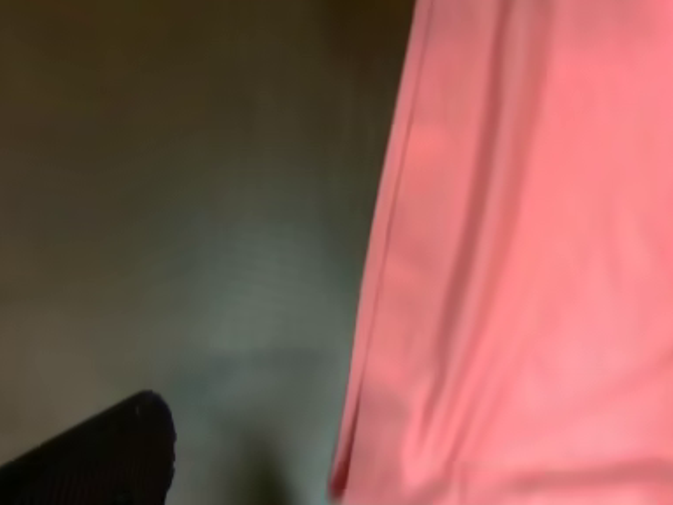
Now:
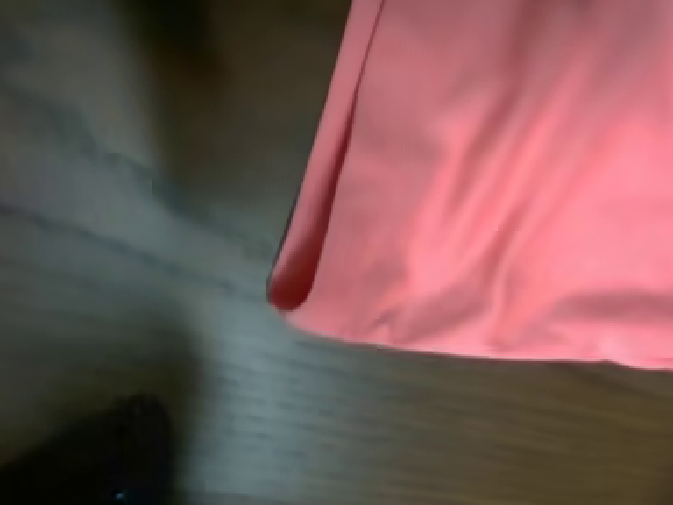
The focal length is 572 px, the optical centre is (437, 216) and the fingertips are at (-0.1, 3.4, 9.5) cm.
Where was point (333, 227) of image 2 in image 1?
[354, 457]
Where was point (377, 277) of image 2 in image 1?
[384, 481]
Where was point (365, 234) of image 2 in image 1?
[372, 457]
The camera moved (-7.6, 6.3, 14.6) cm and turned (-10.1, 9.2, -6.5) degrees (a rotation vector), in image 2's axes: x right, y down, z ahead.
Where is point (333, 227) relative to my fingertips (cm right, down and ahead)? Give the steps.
Same point in image 1: (354, 457)
Lens distortion: small
Corrected for the turn = (354, 457) rotated by (10.1, -9.2, 6.5) degrees = (243, 337)
Parallax in y = 337 - 227 = 110 px
Pixels from centre = 337 - 216 = 121 px
Depth = (focal length * move down - pixels from centre * move ahead) / parallax = (572 * 6.3 - 121 * 14.6) / 110 = (3603.6 - 1766.6) / 110 = 1837 / 110 = 16.7 cm
Right of the camera = (x - centre x) * depth / focal length = (333 - 437) * 16.7 / 572 = -3.0 cm
Down from the camera = (y - centre y) * depth / focal length = (227 - 216) * 16.7 / 572 = 0.3 cm
Offset = (right, down, depth) - fingertips = (-3.0, 0.3, 16.7) - (-0.1, 3.4, 9.5) = (-2.9, -3.1, 7.2) cm
Would closing now pinch that exact spot? no
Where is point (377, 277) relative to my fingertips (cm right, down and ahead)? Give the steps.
Same point in image 1: (384, 481)
Lens distortion: small
Corrected for the turn = (384, 481) rotated by (10.1, -9.2, 6.5) degrees = (272, 360)
Parallax in x = 272 - 377 = -105 px
Pixels from centre = 272 - 437 = -165 px
Depth = (focal length * move right - pixels from centre * move ahead) / parallax = (572 * (-7.6) - (-165) * 14.6) / (-105) = (-4347.2 - (-2409)) / (-105) = -1938.2 / (-105) = 18.5 cm
Right of the camera = (x - centre x) * depth / focal length = (377 - 437) * 18.5 / 572 = -1.9 cm
Down from the camera = (y - centre y) * depth / focal length = (277 - 216) * 18.5 / 572 = 2.0 cm
Offset = (right, down, depth) - fingertips = (-1.9, 2.0, 18.5) - (-0.1, 3.4, 9.5) = (-1.8, -1.4, 9.0) cm
Would closing now pinch that exact spot? no
